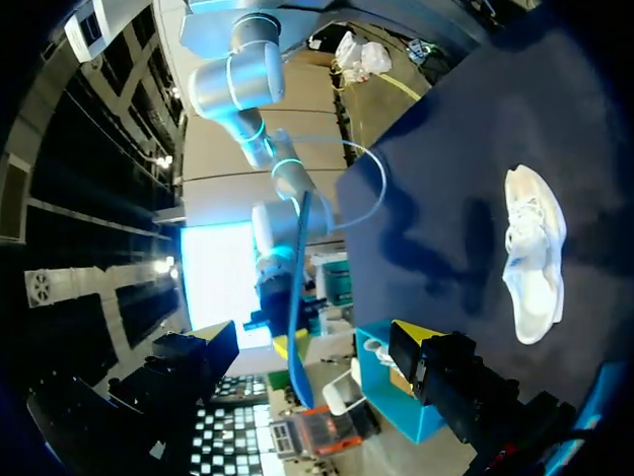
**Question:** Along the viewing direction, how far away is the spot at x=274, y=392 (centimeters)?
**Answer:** 542.5 centimeters.

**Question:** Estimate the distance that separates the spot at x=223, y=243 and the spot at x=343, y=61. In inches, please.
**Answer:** 88.2 inches.

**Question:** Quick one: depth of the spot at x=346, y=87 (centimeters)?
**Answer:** 223.2 centimeters.

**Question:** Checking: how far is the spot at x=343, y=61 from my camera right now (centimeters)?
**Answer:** 174.4 centimeters.

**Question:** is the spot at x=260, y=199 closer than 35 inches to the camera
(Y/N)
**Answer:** N.

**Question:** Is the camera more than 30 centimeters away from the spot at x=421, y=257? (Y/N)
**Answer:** Y.

